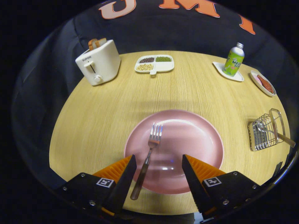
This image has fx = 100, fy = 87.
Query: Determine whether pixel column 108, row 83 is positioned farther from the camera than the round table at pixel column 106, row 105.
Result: Yes
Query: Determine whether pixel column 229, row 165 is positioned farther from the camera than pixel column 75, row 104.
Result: No
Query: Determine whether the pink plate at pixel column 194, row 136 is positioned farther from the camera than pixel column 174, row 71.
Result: No
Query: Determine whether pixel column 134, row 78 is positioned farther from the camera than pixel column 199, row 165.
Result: Yes
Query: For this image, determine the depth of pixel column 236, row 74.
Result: 12 in.
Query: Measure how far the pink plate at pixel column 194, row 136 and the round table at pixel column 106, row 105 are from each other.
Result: approx 11 in
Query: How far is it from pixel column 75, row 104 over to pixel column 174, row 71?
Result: roughly 17 in
